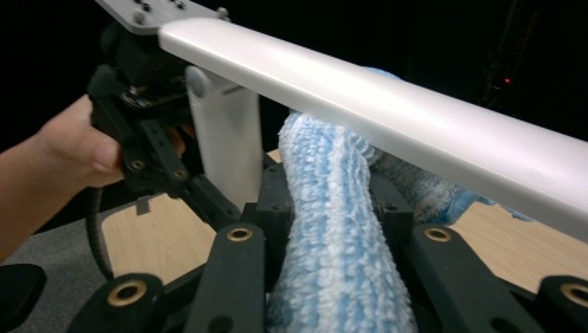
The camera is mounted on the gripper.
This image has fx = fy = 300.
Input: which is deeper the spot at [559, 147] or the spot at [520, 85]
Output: spot at [520, 85]
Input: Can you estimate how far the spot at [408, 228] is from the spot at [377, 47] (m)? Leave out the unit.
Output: 1.733
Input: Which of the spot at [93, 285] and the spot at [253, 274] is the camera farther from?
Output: spot at [93, 285]
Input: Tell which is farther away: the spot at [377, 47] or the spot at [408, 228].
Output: spot at [377, 47]
